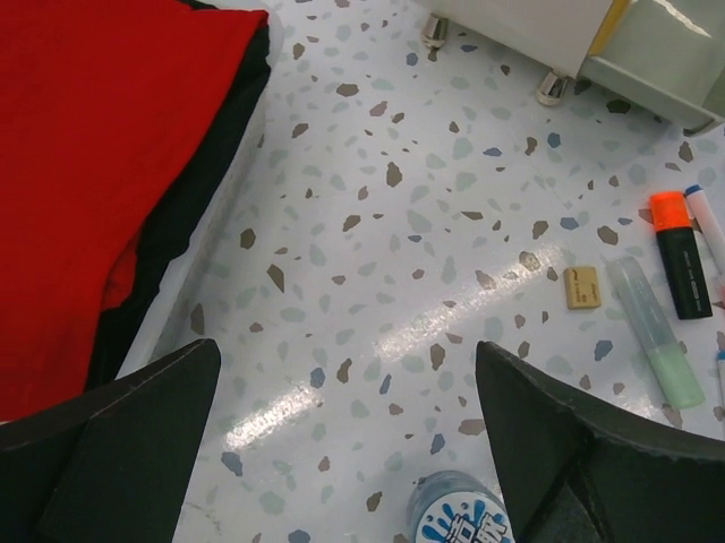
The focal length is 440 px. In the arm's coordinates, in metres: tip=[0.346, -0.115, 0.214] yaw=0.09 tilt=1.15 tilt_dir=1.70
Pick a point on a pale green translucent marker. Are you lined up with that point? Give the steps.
Pale green translucent marker: pixel (677, 381)
Where the gripper would land if lowered vertically: (377, 385)
Gap right in the image: about 0.220 m
Gap up in the image: about 0.000 m
Image right, in the arm's axes = (cos(yaw), sin(yaw)) = (cos(0.09), sin(0.09)) = (0.996, 0.090)
Image up, in the arm's axes = (-sin(yaw), cos(yaw)) = (-0.090, 0.996)
Move = gap right * image right + gap up * image up = 0.220 * (0.996, 0.090) + 0.000 * (-0.090, 0.996) = (0.219, 0.020) m
Goal = tip + move = (0.346, -0.115) + (0.219, 0.020) = (0.565, -0.095) m
Length of the move = sqrt(0.219^2 + 0.020^2) = 0.220 m
Lined up (within 0.02 m)? 0.220 >= 0.02, so no
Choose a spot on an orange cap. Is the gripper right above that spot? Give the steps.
Orange cap: pixel (668, 206)
Where the gripper would land if lowered vertically: (377, 385)
Gap right in the image: about 0.239 m
Gap up in the image: about 0.139 m
Image right, in the arm's axes = (cos(yaw), sin(yaw)) = (cos(0.09), sin(0.09)) = (0.996, 0.090)
Image up, in the arm's axes = (-sin(yaw), cos(yaw)) = (-0.090, 0.996)
Move = gap right * image right + gap up * image up = 0.239 * (0.996, 0.090) + 0.139 * (-0.090, 0.996) = (0.226, 0.160) m
Goal = tip + move = (0.346, -0.115) + (0.226, 0.160) = (0.572, 0.045) m
Length of the move = sqrt(0.226^2 + 0.160^2) = 0.277 m
Lined up (within 0.02 m)? 0.277 >= 0.02, so no
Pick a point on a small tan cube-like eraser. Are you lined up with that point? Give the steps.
Small tan cube-like eraser: pixel (580, 277)
Where the gripper would land if lowered vertically: (377, 385)
Gap right in the image: about 0.161 m
Gap up in the image: about 0.081 m
Image right, in the arm's axes = (cos(yaw), sin(yaw)) = (cos(0.09), sin(0.09)) = (0.996, 0.090)
Image up, in the arm's axes = (-sin(yaw), cos(yaw)) = (-0.090, 0.996)
Move = gap right * image right + gap up * image up = 0.161 * (0.996, 0.090) + 0.081 * (-0.090, 0.996) = (0.153, 0.095) m
Goal = tip + move = (0.346, -0.115) + (0.153, 0.095) = (0.499, -0.020) m
Length of the move = sqrt(0.153^2 + 0.095^2) = 0.180 m
Lined up (within 0.02 m)? 0.180 >= 0.02, so no
